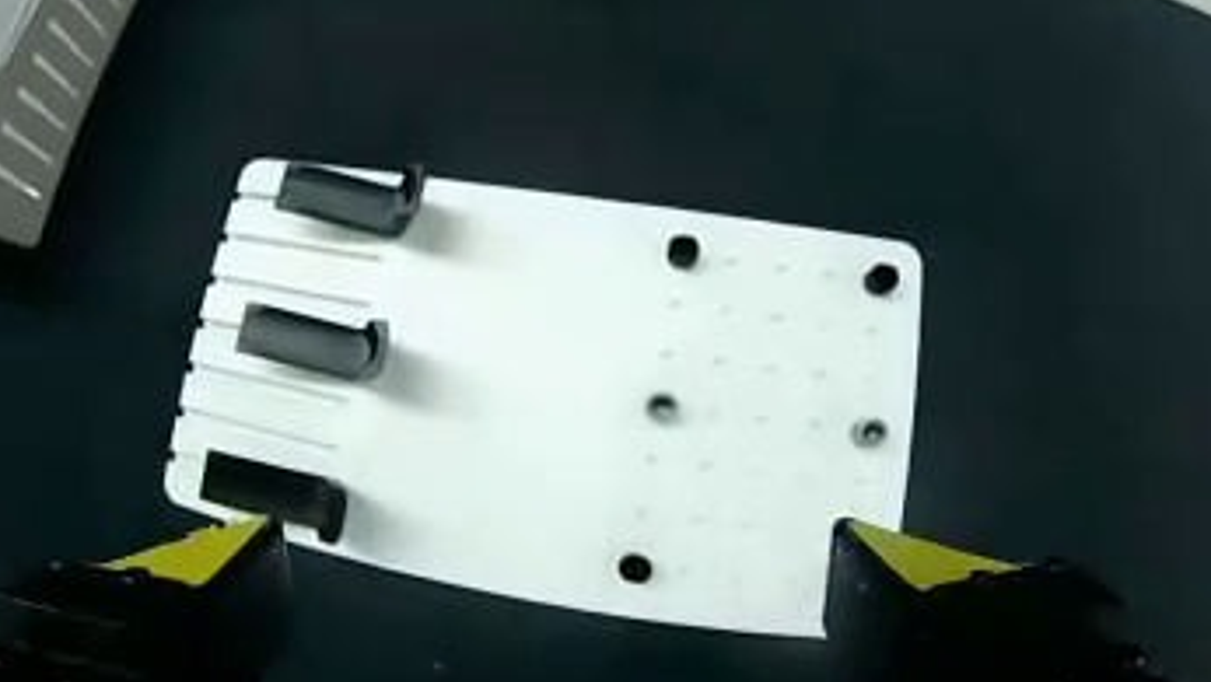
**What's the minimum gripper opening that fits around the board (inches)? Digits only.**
6.3

